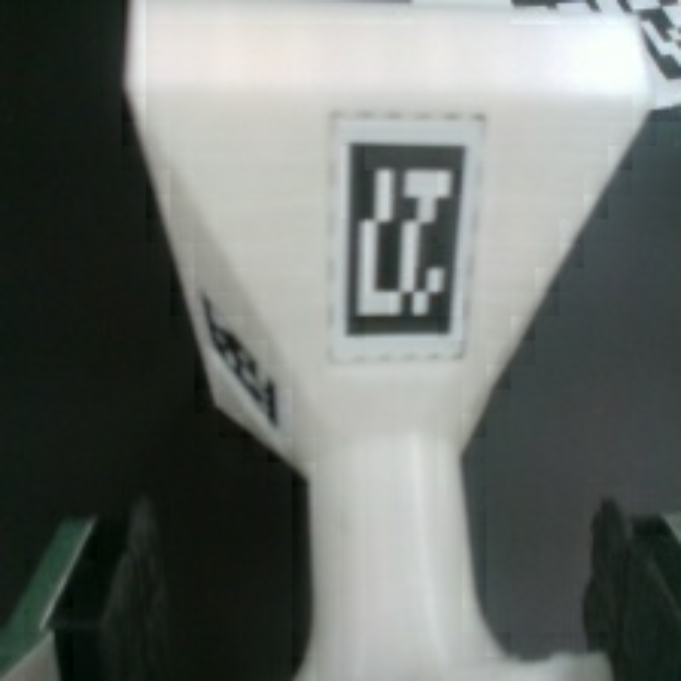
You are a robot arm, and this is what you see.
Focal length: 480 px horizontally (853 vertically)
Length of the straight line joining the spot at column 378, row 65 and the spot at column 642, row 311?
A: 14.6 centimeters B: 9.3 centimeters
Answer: A: 14.6 centimeters
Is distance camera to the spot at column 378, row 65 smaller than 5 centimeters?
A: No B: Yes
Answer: A: No
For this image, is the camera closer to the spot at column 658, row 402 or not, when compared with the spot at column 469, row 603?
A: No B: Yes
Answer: A: No
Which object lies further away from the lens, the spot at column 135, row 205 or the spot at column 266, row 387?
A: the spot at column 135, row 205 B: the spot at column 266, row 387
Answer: A: the spot at column 135, row 205
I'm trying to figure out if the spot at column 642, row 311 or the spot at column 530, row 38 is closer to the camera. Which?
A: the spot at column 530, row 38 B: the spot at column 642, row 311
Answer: A: the spot at column 530, row 38
